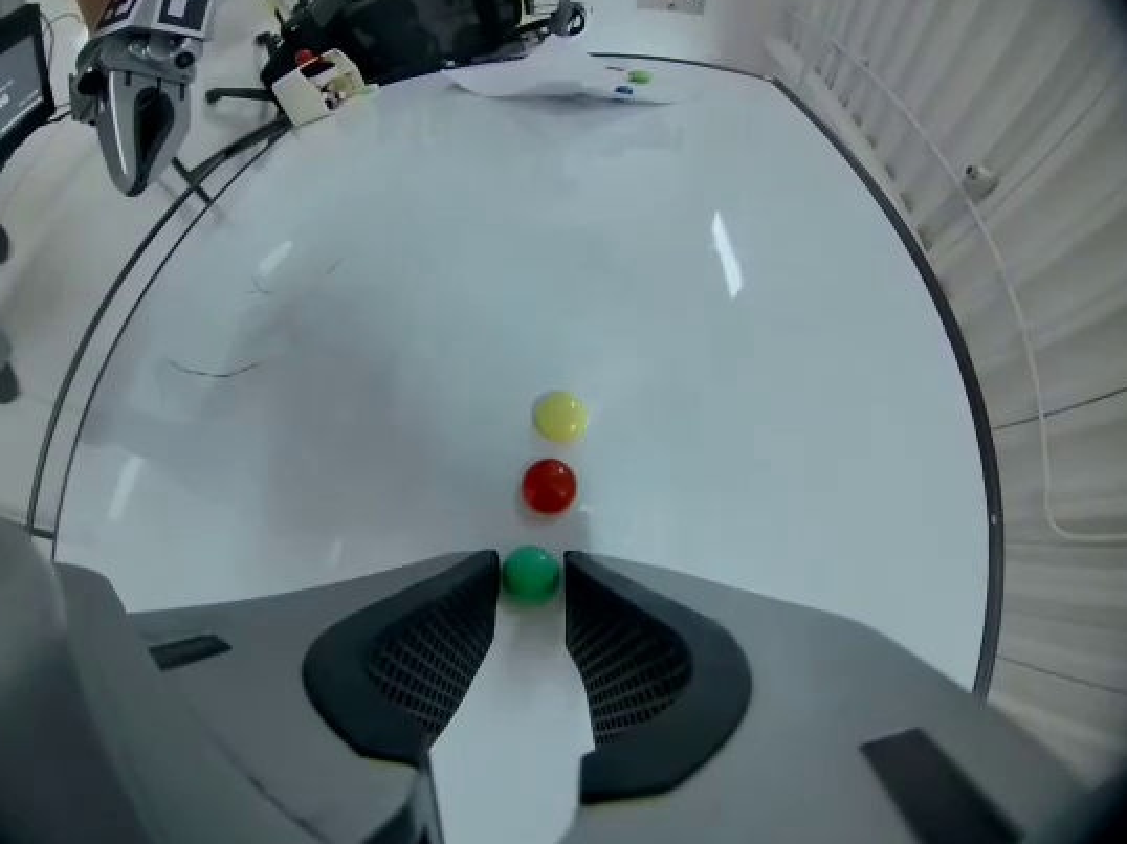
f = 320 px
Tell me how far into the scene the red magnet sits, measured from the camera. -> 0.121 m.
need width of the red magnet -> 0.022 m.
